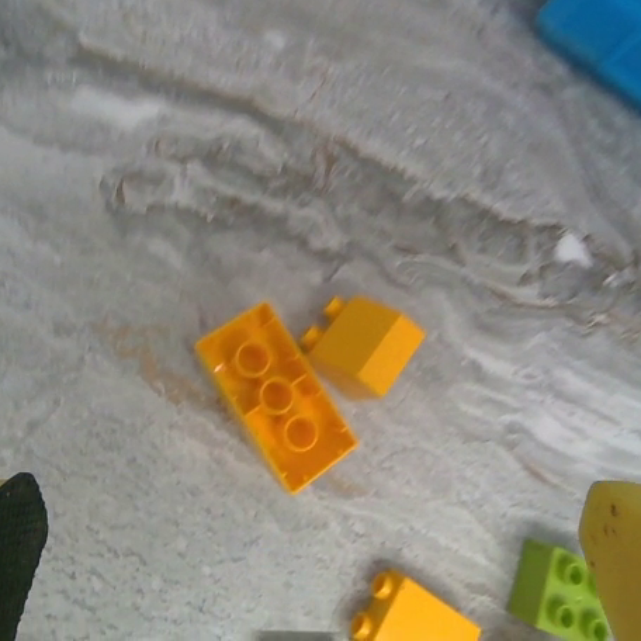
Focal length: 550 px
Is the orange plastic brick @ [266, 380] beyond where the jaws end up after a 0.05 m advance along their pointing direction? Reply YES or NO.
YES.
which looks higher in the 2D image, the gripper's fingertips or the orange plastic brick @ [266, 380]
The orange plastic brick @ [266, 380].
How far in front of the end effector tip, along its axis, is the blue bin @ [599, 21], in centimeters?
22.4 cm.
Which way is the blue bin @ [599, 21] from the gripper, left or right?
Right.
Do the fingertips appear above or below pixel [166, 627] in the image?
Above.
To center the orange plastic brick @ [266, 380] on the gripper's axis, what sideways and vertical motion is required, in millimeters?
Left by 14 mm / down by 40 mm.
